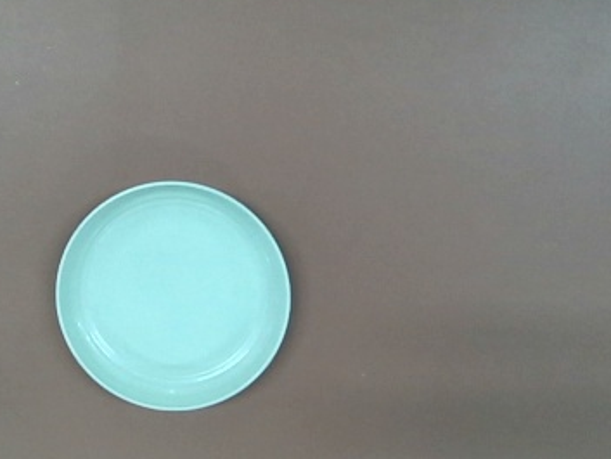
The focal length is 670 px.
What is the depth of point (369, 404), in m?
0.60
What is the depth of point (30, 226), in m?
0.59
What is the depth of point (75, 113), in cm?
57.0
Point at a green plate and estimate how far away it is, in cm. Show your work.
Pixel: (173, 295)
Edges: (56, 297), (291, 297)
Size in the image = 291 − 56 = 235 px
True size ≈ 20.0 cm
Distance = focal length × true size / size in the image = 670 × 20.0 / 235 = 57.0 cm
